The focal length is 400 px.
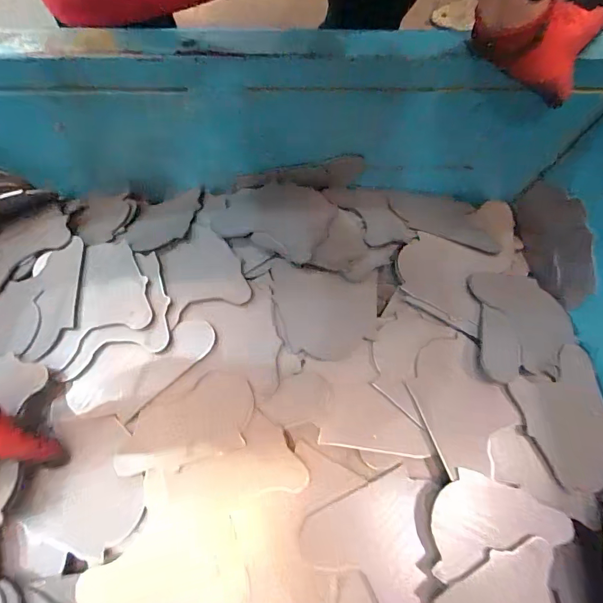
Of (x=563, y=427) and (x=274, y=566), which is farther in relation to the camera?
(x=563, y=427)

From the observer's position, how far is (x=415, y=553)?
14.42 inches

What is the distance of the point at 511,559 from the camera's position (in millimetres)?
356

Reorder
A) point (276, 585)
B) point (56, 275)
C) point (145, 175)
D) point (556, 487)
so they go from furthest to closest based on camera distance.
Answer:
point (145, 175), point (56, 275), point (556, 487), point (276, 585)

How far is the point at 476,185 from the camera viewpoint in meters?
0.566

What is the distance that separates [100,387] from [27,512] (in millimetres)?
122

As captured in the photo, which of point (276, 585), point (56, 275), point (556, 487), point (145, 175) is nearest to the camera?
point (276, 585)

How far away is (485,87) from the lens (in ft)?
1.227

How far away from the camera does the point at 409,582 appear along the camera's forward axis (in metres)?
0.356

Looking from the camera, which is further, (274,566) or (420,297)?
(420,297)

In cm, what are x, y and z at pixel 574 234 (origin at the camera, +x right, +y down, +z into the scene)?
(34.9, -8.6, 50.6)

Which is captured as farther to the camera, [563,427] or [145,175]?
[145,175]

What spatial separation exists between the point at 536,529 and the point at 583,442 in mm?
105

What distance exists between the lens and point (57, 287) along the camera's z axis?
1.490 feet

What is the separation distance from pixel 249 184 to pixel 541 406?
0.442 metres

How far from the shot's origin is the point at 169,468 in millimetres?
377

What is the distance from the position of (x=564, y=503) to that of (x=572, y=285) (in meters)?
0.264

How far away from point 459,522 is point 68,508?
14.10 inches

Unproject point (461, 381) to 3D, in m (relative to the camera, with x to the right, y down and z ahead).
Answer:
(0.167, 0.083, 0.417)

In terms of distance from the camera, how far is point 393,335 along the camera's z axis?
445 millimetres

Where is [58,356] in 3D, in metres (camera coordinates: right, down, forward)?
(-0.252, 0.056, 0.414)

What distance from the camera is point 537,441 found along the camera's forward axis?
0.401m
